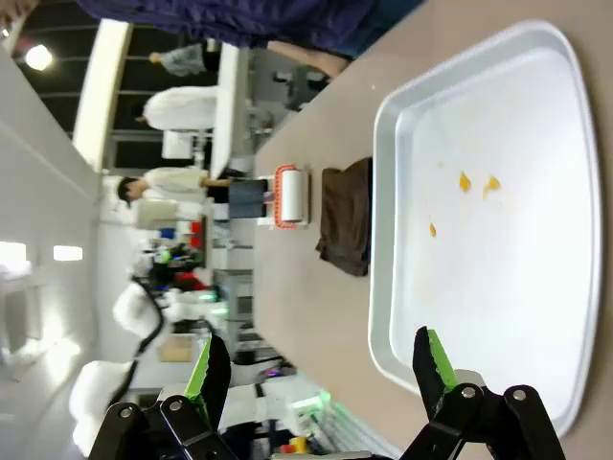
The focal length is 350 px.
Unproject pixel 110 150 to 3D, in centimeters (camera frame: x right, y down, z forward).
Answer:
(-351.6, -154.7, 547.1)

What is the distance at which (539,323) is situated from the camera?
251 mm

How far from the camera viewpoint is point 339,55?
0.746 metres

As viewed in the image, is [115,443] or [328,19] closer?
[115,443]

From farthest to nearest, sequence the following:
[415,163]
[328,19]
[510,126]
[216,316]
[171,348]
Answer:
1. [171,348]
2. [216,316]
3. [328,19]
4. [415,163]
5. [510,126]

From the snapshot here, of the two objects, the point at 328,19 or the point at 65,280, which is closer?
the point at 328,19

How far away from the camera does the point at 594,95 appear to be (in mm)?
191

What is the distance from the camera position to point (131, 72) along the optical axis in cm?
528.6

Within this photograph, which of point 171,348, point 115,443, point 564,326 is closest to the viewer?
point 115,443

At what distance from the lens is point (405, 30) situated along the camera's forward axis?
0.420m

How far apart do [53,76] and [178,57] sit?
7.713 ft

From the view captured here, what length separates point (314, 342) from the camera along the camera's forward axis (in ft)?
2.272

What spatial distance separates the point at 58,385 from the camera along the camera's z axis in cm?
295.5

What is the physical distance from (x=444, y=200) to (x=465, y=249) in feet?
0.201

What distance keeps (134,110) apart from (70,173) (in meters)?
1.246

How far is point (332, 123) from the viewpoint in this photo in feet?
2.082

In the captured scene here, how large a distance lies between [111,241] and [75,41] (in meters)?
3.580

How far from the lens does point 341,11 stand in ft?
1.792

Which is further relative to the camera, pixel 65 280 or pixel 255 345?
pixel 65 280

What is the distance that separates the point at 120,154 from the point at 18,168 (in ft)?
11.470

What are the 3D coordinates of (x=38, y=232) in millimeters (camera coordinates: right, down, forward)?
(-2741, -50, 2839)

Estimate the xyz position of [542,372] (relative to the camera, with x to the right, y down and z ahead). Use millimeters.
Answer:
(206, 118, 241)

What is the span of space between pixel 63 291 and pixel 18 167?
1877 millimetres
